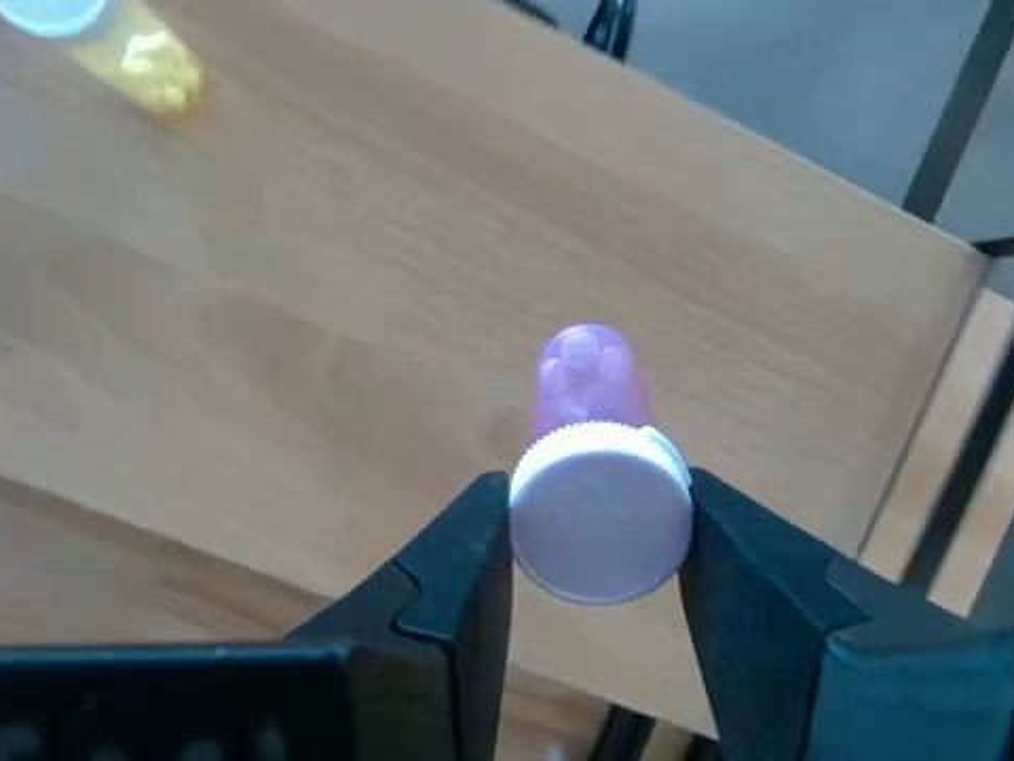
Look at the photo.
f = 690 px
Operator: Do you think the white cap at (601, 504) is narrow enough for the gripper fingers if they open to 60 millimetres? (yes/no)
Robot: Yes.
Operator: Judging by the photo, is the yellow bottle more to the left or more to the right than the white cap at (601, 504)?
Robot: Left.
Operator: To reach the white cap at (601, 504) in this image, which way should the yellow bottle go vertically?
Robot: Down.
